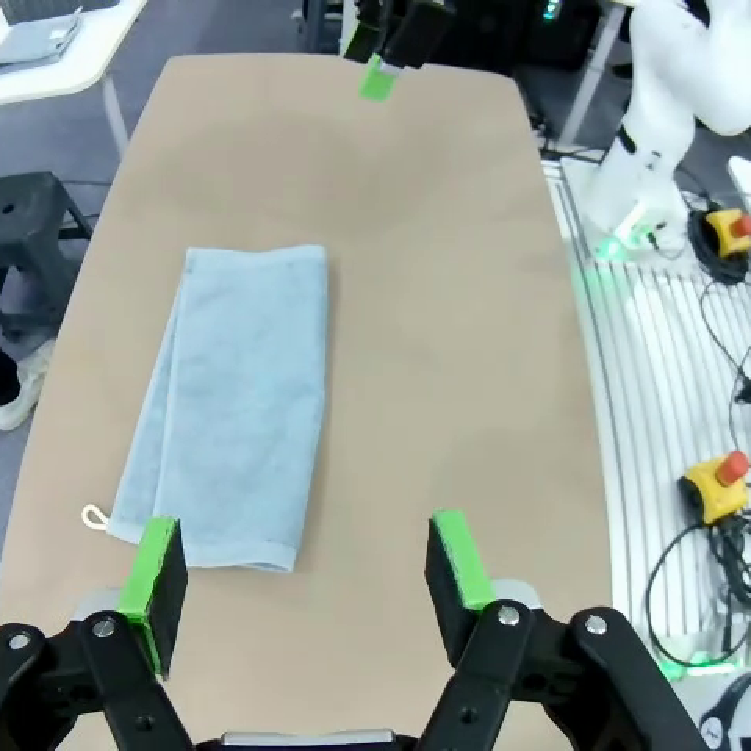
<question>Would a ruler show the towel at (230, 423) as wider than 40 cm?</question>
<answer>no</answer>
<question>Which of these is closer to the viewer: the towel at (230, 423) or the stool at (14, 227)?</question>
<answer>the towel</answer>
